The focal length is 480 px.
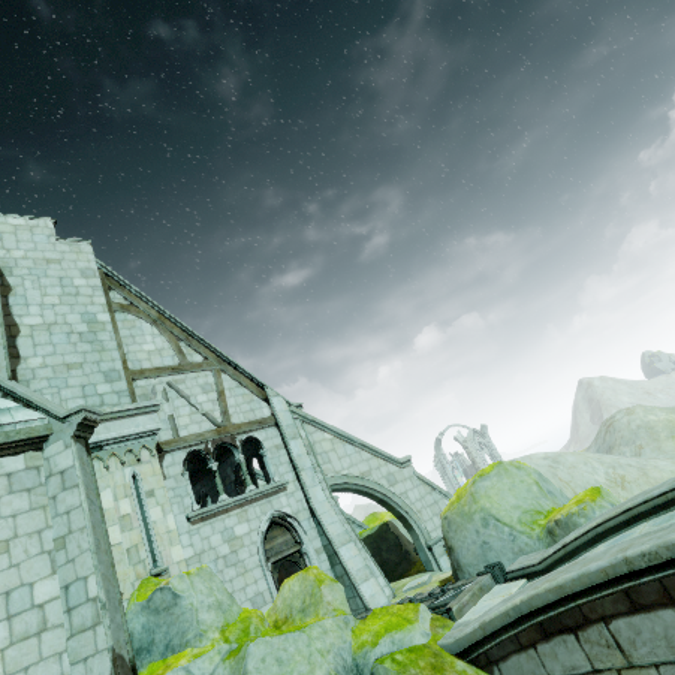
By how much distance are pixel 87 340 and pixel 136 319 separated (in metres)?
2.23

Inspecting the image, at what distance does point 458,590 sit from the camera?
11.7 meters

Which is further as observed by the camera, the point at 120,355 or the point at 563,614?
the point at 120,355

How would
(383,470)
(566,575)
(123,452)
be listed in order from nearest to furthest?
(566,575), (123,452), (383,470)

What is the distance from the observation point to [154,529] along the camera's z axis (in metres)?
11.8

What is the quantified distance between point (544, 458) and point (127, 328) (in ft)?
137

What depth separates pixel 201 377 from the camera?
52.1ft

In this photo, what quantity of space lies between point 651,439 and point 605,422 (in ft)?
20.9

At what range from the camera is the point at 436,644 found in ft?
26.8

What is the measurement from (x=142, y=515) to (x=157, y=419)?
2.33m

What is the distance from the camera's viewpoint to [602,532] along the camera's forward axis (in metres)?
9.35

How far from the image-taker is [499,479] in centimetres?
1311

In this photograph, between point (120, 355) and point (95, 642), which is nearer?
point (95, 642)

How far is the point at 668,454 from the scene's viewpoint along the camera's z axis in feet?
150

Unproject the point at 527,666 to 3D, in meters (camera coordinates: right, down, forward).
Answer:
(2.58, 4.47, 7.34)

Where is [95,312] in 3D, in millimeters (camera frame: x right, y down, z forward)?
(-7346, -809, 14006)

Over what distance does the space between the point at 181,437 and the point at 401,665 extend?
8793 millimetres

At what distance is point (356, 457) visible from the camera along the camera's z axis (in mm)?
18183

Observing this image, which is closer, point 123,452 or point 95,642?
point 95,642

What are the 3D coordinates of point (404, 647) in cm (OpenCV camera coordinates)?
(101, 479, 820)

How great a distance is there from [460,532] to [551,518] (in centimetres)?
223

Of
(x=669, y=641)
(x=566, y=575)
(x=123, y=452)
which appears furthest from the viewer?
(x=123, y=452)

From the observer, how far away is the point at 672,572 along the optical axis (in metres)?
5.92
